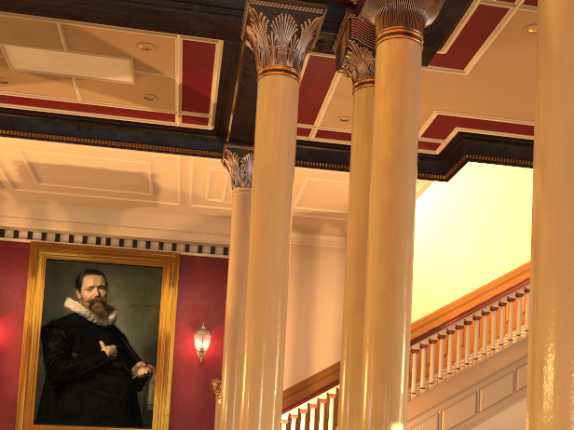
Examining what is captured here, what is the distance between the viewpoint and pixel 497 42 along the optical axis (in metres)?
8.17

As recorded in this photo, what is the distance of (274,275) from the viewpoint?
6641mm

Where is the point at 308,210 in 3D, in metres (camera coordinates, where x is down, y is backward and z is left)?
(-0.06, -14.07, -0.36)

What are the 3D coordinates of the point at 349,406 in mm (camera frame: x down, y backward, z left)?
(1543, -6453, -524)

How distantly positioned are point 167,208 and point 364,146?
7826mm

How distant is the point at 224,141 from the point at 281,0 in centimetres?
320

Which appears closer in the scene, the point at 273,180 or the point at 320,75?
the point at 273,180

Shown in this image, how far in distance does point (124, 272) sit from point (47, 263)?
1.31m

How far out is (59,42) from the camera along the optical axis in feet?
28.7

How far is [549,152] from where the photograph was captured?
3.73ft

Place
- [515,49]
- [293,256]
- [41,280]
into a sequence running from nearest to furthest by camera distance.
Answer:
[515,49] → [41,280] → [293,256]

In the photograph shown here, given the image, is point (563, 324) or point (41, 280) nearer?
point (563, 324)

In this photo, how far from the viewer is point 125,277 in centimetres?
1458

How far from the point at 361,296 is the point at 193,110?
427cm

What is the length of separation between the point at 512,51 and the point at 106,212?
27.1ft

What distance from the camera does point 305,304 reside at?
15.1 metres

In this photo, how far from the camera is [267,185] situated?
6846 mm

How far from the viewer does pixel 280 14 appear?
7.14 meters

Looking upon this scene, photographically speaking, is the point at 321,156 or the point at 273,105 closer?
the point at 273,105

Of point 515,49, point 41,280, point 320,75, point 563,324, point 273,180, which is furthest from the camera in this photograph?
point 41,280

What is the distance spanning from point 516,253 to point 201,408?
6.85 m

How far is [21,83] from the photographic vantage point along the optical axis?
9722 mm

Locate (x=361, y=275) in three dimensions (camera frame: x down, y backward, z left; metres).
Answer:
(0.49, -6.75, -0.62)
